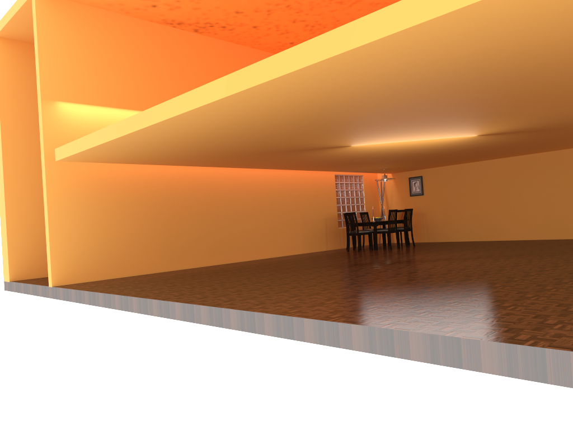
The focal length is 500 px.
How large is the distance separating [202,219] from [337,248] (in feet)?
12.2

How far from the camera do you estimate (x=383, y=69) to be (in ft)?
11.6

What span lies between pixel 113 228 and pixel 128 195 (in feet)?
1.90

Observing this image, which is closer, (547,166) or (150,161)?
(150,161)

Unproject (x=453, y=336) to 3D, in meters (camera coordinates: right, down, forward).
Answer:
(0.89, 0.65, 2.66)

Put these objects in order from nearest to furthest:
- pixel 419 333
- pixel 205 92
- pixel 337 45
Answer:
pixel 419 333
pixel 337 45
pixel 205 92

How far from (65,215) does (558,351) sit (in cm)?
663

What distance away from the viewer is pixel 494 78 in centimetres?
399

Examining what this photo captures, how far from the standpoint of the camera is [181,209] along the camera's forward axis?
8.51 meters

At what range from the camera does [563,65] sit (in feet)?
12.3

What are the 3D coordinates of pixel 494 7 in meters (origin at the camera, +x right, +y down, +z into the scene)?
(1.09, -1.08, 2.59)

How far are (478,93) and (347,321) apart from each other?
8.32ft

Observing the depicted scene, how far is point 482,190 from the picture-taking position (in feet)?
35.0

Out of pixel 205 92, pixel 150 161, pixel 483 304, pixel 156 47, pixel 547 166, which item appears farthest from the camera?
pixel 547 166

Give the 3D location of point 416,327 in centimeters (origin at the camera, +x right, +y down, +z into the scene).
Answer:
(77, 67, 294)

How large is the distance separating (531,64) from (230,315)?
3009 millimetres

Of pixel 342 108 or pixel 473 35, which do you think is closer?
pixel 473 35

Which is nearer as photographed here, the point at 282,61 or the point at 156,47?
the point at 282,61

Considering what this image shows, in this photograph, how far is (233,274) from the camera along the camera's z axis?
697cm

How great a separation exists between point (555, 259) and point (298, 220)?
17.6ft

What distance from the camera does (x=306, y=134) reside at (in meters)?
5.96

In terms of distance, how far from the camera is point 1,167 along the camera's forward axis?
8.49m

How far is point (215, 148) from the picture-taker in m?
6.56
